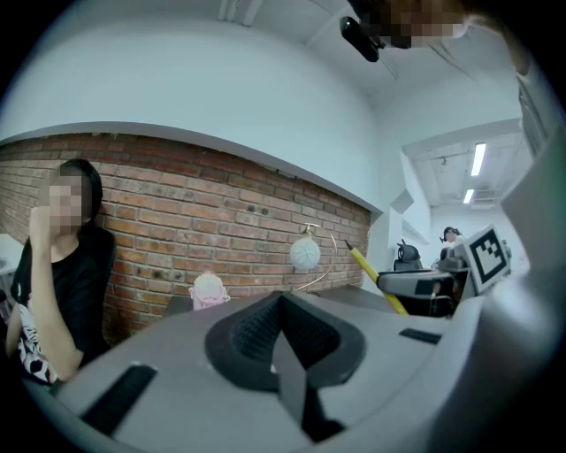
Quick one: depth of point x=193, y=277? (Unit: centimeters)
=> ~49.1 cm
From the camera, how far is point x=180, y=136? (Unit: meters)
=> ~0.392 m
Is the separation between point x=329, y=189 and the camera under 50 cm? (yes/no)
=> no
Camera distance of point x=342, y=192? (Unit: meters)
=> ~0.801 m
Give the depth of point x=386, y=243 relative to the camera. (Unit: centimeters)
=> ~98.2 cm
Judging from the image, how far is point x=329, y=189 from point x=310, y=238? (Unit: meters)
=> ~0.415 m
